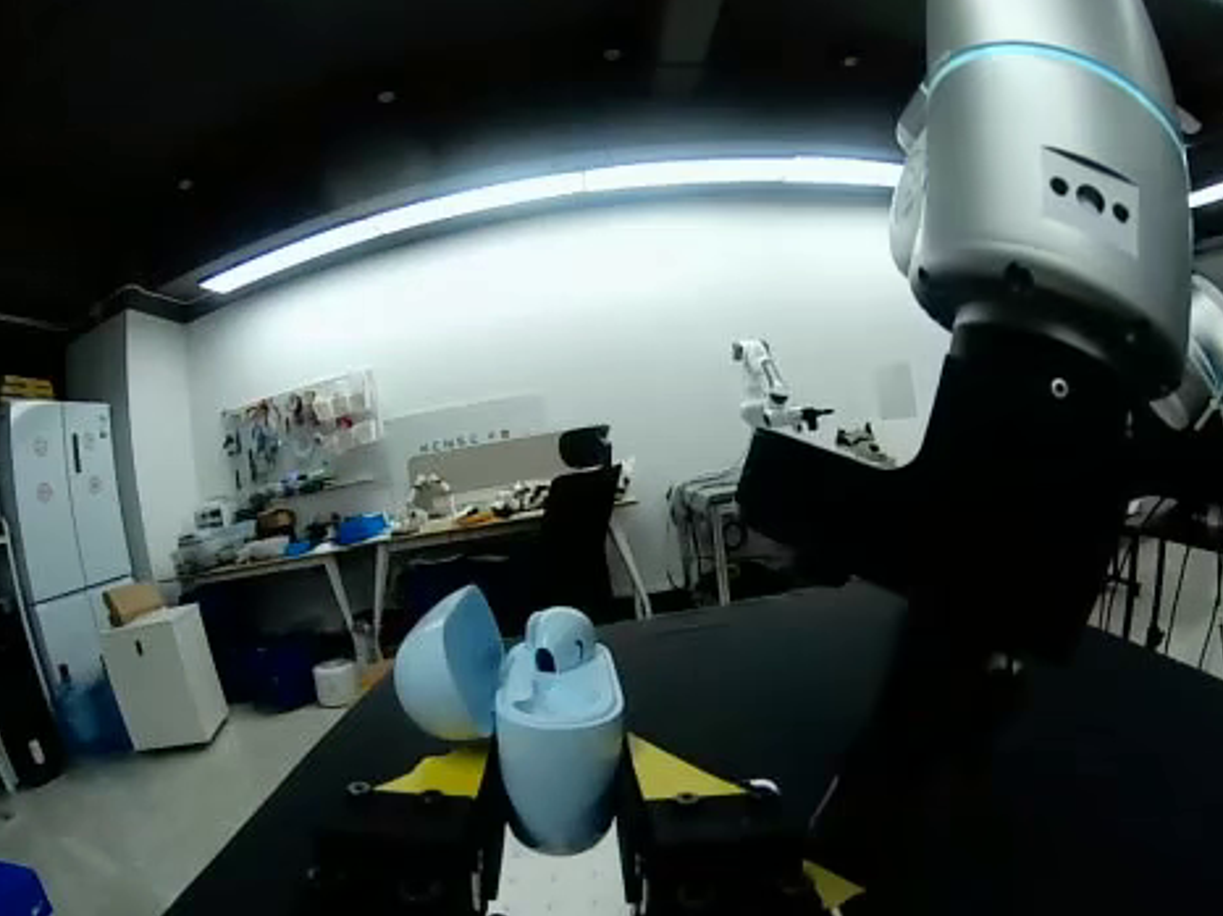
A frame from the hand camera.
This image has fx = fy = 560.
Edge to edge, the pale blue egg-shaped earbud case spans 0.024 metres.
